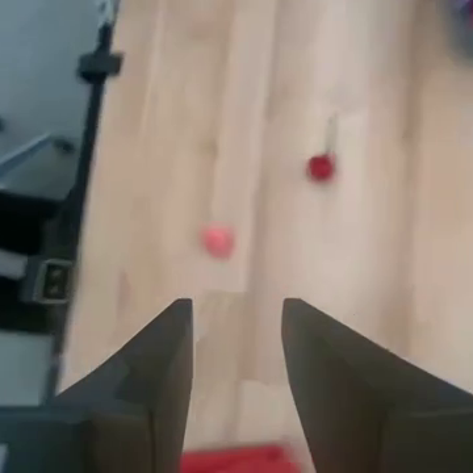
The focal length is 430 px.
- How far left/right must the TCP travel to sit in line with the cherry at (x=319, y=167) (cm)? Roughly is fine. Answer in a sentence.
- The TCP must translate sideways to align with the cherry at (x=319, y=167), by 9 cm right.
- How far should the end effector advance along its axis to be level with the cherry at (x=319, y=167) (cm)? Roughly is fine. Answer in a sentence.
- The fingertips would draw level with the cherry at (x=319, y=167) after a forward move of 28 cm.
